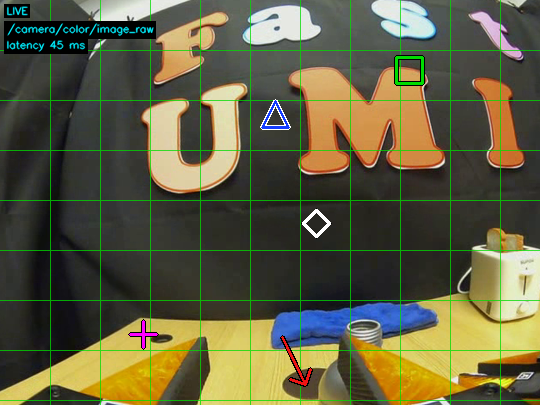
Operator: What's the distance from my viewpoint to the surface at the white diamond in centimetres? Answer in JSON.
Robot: {"answer_cm": 60.6}
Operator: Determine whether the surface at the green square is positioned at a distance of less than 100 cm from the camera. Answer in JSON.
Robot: {"answer": true}
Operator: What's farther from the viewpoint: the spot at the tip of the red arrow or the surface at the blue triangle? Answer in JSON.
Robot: {"answer": "surface at the blue triangle"}
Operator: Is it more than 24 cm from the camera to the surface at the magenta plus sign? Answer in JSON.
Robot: {"answer": true}
